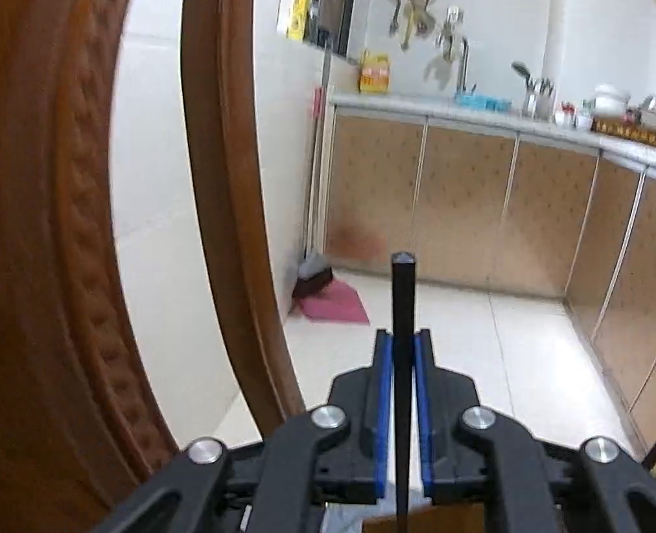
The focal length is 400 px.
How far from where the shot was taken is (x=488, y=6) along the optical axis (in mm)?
1610

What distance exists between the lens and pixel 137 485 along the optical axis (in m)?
0.137

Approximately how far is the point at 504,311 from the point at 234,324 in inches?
62.03

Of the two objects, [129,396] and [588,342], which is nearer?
[129,396]

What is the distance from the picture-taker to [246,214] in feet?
0.715

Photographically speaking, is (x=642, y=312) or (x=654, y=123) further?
(x=654, y=123)

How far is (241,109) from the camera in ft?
0.670

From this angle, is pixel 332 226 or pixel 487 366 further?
pixel 332 226

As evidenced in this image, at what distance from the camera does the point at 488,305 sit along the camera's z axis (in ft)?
5.374

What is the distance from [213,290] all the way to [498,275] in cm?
166.3

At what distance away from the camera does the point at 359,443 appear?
0.080 m

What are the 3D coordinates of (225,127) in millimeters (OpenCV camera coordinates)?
(-57, -72, 198)

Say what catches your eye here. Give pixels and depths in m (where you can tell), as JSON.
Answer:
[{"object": "white tiled floor", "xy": [465, 338], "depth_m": 1.410}, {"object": "thin black tapered chopstick", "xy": [401, 390]}]

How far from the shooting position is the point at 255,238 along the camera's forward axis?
227 mm

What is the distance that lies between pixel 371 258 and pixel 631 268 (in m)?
1.112

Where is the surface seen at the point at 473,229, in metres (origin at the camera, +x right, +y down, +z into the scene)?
(0.622, -0.158, 1.619)

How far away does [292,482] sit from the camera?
66 millimetres

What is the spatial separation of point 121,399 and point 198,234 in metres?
0.692
